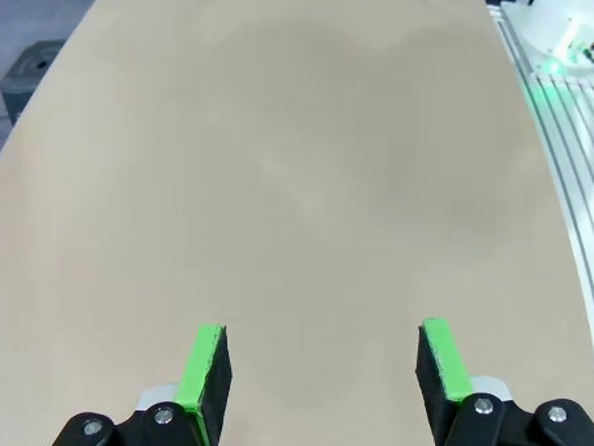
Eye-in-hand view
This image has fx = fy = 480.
Operator: What depth would a depth sensor at the camera report for the spot at (x=129, y=211), in mm? Number only.
Robot: 420
Operator: how much further back is the spot at (x=572, y=79) compared to the spot at (x=143, y=80)
I need it in mm. Number only.
Robot: 214
Operator: What is the range offset of the spot at (x=522, y=94) behind the spot at (x=0, y=246), in mm? Number only.
Robot: 105
